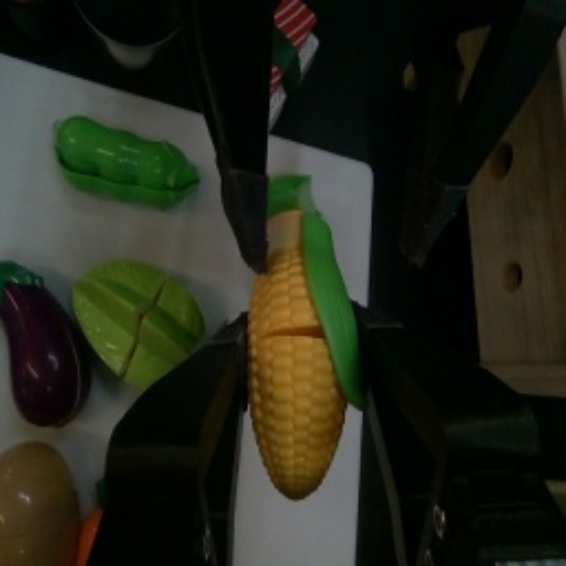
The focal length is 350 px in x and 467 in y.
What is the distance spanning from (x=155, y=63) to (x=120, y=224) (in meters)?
0.090

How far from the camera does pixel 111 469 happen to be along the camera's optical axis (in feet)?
0.230

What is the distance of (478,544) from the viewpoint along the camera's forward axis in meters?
0.062

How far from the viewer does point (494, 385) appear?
0.079 m

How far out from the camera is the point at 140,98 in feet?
0.803

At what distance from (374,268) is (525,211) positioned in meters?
0.106

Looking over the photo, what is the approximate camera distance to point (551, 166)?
0.174m

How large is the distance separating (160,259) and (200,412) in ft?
0.546

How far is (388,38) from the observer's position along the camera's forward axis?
0.317 metres

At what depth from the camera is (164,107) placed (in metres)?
0.248

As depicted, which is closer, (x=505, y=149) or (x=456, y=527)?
(x=456, y=527)

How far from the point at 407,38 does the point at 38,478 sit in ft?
1.227

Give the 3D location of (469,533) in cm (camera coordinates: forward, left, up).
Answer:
(6.4, -3.5, -3.6)

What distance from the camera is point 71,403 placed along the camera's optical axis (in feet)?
0.594

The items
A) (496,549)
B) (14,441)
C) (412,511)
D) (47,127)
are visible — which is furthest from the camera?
(47,127)

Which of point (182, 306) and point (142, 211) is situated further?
point (142, 211)

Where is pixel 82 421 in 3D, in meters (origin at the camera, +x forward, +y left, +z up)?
(0.201, 0.118, -0.061)
